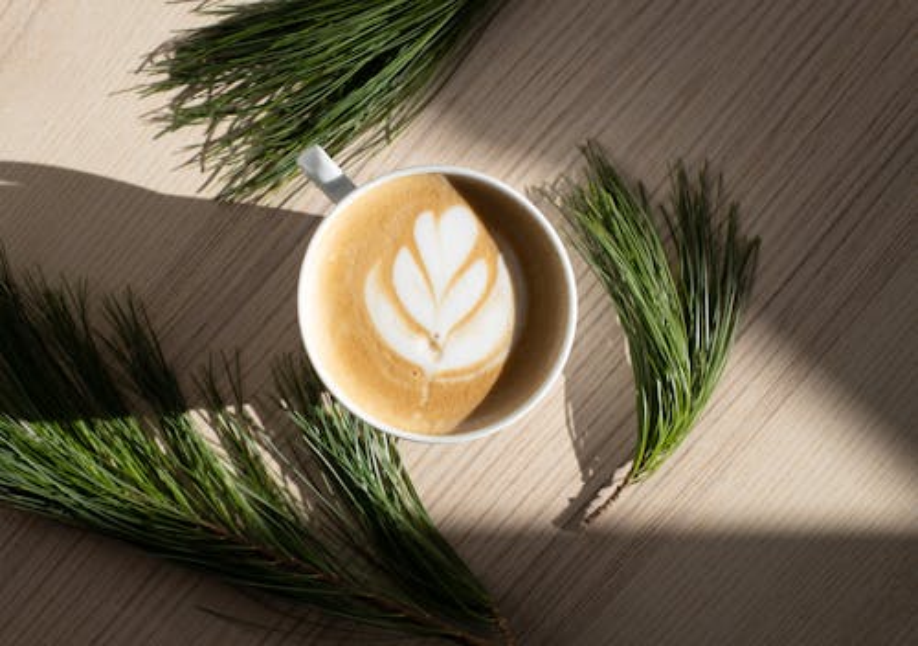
Prompt: Not the length, the width: how wide is the latte art leaf design?
Response: 0.048 meters

Prompt: Please estimate how far the white coffee cup near x=313, y=259 lies from the latte art leaf design near x=443, y=298.
Response: 0.045 meters

Prompt: How wide should I open the fingers to get around the white coffee cup?
Response: 0.087 meters

